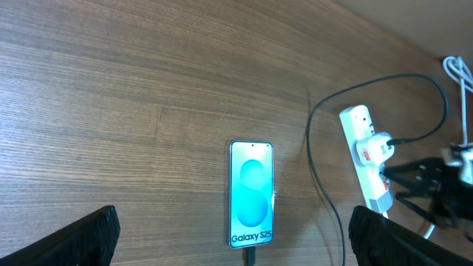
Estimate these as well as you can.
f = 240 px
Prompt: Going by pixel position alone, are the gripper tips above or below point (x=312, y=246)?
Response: above

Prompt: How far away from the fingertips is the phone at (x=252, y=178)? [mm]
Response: 254mm

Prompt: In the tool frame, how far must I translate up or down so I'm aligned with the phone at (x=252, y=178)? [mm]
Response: down by 138mm

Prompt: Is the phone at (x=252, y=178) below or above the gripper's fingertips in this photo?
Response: above

